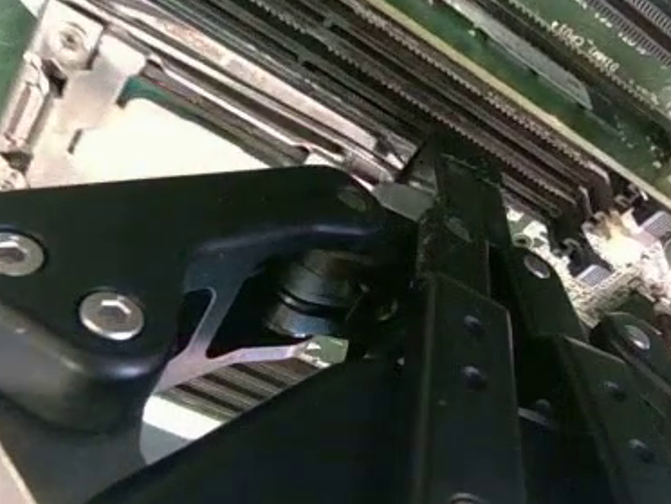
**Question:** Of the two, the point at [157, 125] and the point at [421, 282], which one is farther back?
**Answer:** point at [157, 125]

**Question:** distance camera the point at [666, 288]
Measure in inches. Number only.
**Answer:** 7.4

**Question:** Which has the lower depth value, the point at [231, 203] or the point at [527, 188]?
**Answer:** point at [231, 203]

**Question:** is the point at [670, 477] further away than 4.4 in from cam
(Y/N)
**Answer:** N

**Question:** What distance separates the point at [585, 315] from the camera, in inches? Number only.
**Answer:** 7.8

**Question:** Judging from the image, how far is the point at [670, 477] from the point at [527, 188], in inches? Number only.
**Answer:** 3.9

